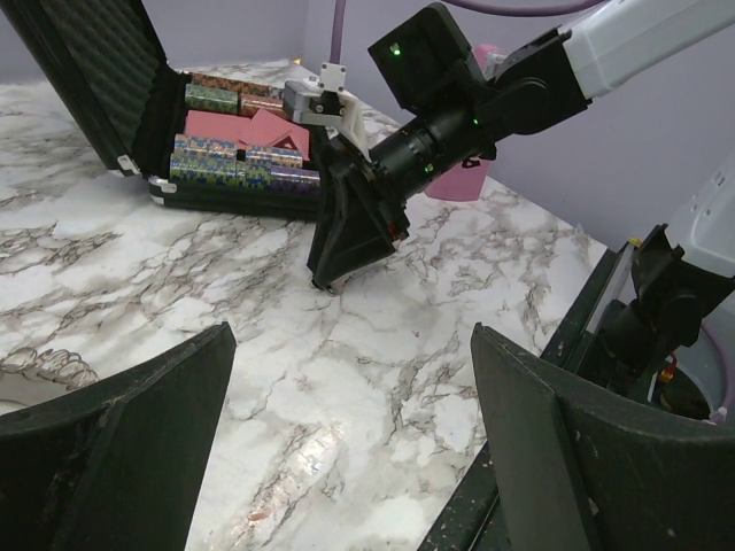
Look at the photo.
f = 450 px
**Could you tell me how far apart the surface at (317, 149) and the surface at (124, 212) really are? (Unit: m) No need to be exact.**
approximately 0.22 meters

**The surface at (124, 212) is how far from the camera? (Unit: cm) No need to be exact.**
approximately 45 centimeters

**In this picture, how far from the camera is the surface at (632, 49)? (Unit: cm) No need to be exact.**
approximately 30 centimeters

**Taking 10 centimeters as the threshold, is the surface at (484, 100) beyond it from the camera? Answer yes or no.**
yes

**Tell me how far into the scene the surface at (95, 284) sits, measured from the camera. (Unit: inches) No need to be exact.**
approximately 15 inches

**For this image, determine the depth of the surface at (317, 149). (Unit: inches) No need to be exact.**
approximately 15 inches

